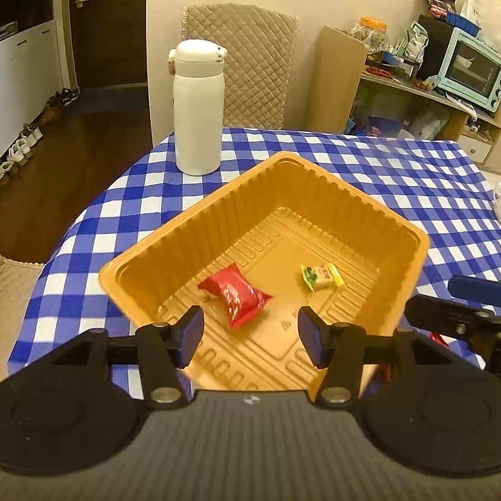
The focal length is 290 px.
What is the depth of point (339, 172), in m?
0.459
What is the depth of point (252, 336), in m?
0.262
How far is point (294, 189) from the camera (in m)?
0.364
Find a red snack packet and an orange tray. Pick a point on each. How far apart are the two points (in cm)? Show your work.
Red snack packet: pixel (244, 301), depth ~ 24.9 cm
Orange tray: pixel (285, 213), depth ~ 37.5 cm
Offset in the image plane ~ 10.2 cm
Depth offset = 37.5 - 24.9 = 12.6 cm
Distance = sqrt(offset in the image plane**2 + depth offset**2) = sqrt(10.2**2 + 12.6**2) = 16.2 cm
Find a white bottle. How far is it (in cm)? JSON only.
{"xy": [196, 62], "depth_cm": 28.5}
